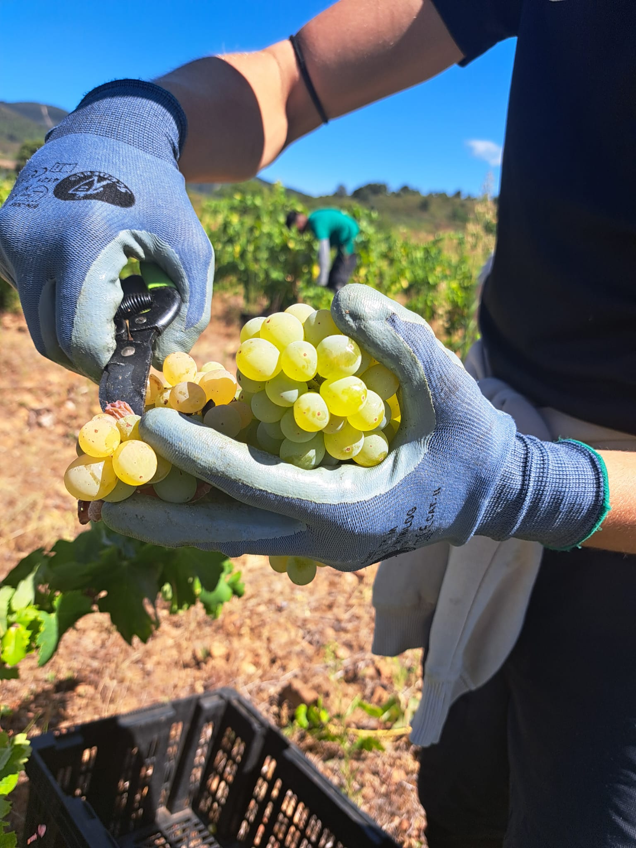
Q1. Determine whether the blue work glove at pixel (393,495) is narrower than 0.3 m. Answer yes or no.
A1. Yes

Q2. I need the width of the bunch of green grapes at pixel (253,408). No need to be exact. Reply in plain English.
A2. Close to 0.11 m.

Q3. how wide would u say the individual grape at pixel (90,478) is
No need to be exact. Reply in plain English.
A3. 0.02 m or so.

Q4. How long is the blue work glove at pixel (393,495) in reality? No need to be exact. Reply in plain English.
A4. Around 0.22 m, longest side.

